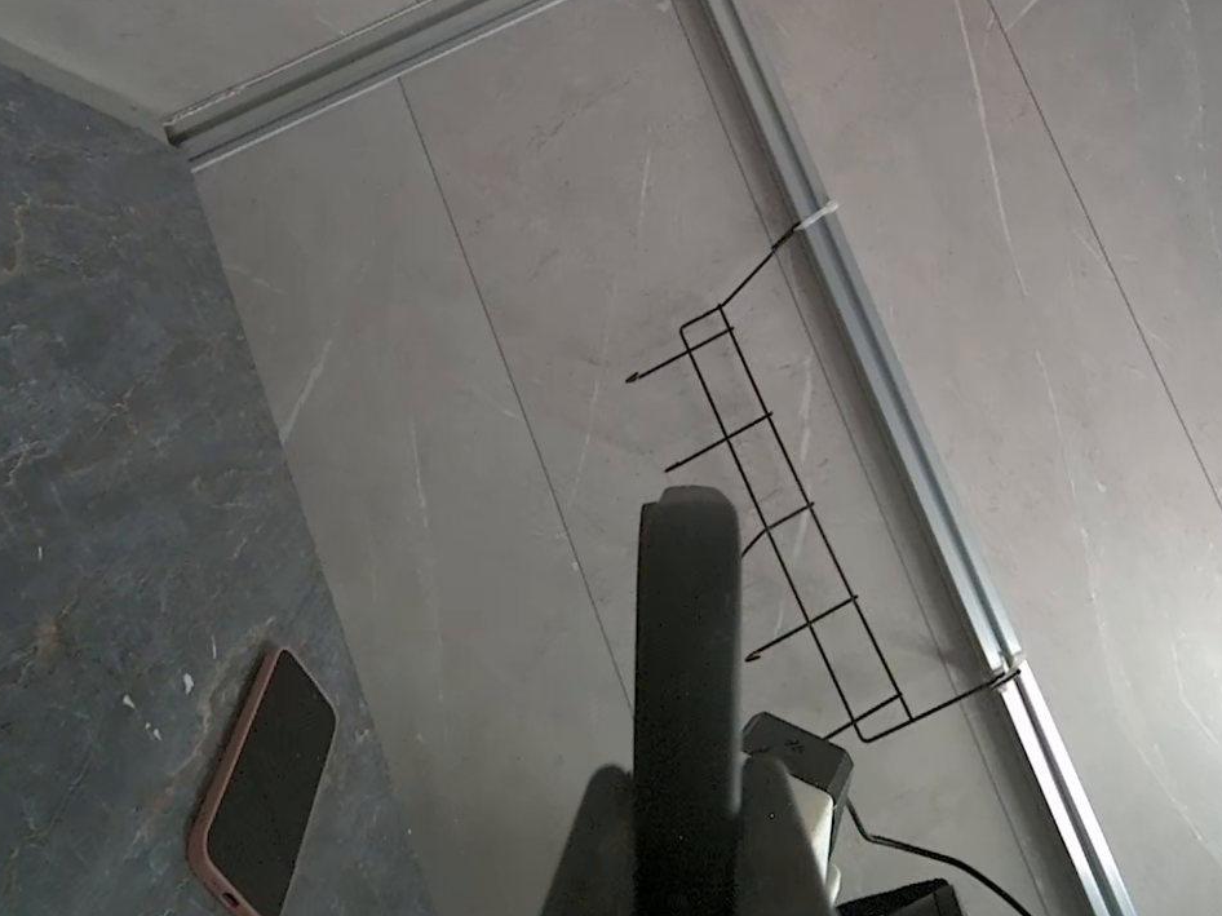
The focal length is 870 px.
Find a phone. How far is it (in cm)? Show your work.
Location: (265, 786)
Edge pixels: (225, 907), (301, 664)
Size in pixels = √((301 - 225)² + (907 - 664)²) = 255 px
True size ≈ 14.9 cm
Depth = focal length × true size / size in pixels = 870 × 14.9 / 255 = 50.8 cm
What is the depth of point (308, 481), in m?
0.76
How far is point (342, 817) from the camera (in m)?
0.59
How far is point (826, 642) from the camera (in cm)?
70.8
